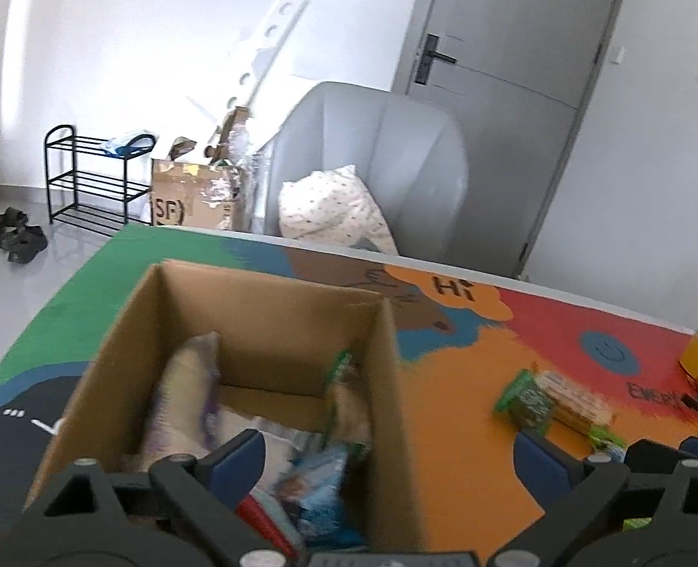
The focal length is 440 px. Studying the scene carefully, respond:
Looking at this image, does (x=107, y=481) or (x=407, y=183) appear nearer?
(x=107, y=481)

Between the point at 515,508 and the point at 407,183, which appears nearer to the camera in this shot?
the point at 515,508

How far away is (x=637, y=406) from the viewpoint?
396 mm

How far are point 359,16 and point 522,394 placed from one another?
1.806m

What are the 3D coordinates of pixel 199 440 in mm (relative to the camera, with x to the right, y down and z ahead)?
(-78, 77, 202)

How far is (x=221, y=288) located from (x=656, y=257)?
1347mm

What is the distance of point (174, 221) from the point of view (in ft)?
5.884

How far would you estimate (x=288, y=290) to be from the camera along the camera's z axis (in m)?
0.281

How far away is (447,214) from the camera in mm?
1011

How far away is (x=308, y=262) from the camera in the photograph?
523 mm

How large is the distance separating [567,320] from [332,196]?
1.981ft

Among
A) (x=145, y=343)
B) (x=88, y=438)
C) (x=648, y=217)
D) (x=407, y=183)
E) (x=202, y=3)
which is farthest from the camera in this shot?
(x=202, y=3)

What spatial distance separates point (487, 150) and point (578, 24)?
789 mm

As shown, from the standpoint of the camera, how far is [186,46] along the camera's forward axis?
170.2 cm

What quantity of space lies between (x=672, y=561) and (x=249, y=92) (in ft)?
6.414

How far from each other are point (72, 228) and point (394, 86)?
174.0 centimetres

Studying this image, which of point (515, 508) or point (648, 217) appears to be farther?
point (648, 217)

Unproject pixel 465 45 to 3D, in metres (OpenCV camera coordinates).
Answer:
(0.478, -1.060, 1.657)

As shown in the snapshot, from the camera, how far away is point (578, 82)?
166.8cm

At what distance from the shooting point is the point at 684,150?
102.6 centimetres

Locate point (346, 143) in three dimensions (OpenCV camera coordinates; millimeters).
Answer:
(-12, -352, 1056)

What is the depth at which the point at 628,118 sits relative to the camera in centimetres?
136.9

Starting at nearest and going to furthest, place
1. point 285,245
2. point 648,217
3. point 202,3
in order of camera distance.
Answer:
point 285,245 → point 648,217 → point 202,3
